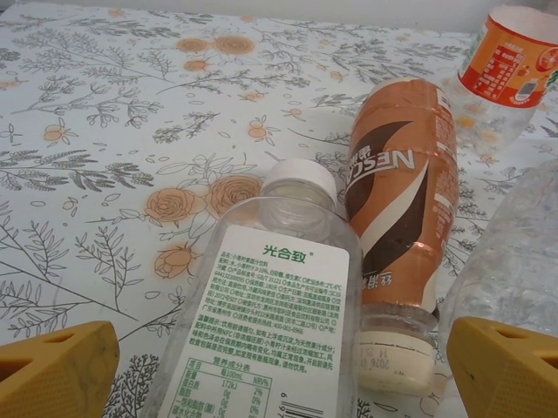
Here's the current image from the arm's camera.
**Question:** How far away from the viewer does the brown coffee bottle at (397, 218) sit (inches)? Roughly is fine. Format: JSON
**Answer:** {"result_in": 6}

**Question:** How far away from the viewer does the orange-labelled bottle at (514, 66) sit (inches)? Roughly is fine. Format: JSON
**Answer:** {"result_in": 8}

**Question:** How far away from the viewer does the surface at (479, 155) sit (inches)? Roughly is fine. Format: JSON
**Answer:** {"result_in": 10}

**Question:** How far away from the viewer does the surface at (343, 237) sit (inches)? Roughly is fine. Format: JSON
**Answer:** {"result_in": 6}

**Question:** How far away from the viewer does the surface at (71, 313) sit (inches)? Roughly is fine. Format: JSON
**Answer:** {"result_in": 6}

